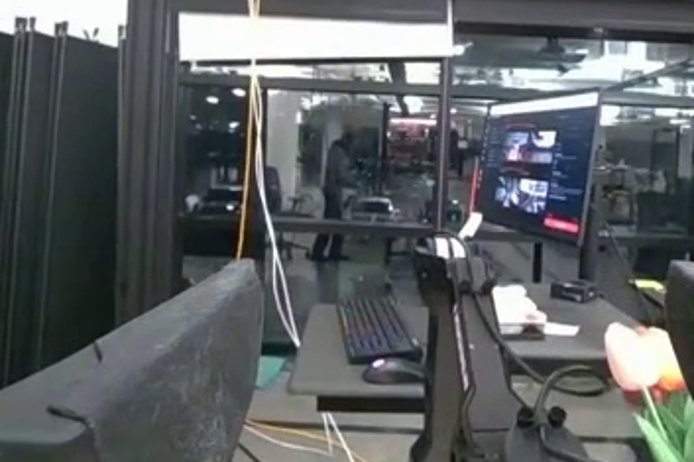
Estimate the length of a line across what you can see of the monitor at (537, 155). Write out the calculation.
Actual span: about 29.6 cm
Opposite edges: (527, 230), (545, 99)
Apparent span = sqrt((545 - 527)^2 + (230 - 99)^2) = 132 px
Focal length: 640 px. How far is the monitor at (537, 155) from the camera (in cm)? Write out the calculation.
Distance = focal length * actual span / apparent span = 640 * 29.6 / 132 = 143.5 cm
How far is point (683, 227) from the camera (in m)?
3.68
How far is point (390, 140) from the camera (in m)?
3.57
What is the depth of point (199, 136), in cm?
355.8
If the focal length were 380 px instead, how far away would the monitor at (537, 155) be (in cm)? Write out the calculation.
Distance = focal length * actual span / apparent span = 380 * 29.6 / 132 = 85.2 cm
